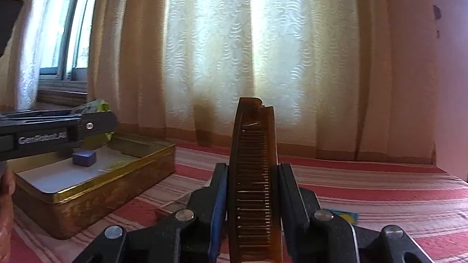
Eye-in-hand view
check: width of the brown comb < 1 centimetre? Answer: Nope.
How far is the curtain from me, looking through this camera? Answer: The depth is 57.2 centimetres.
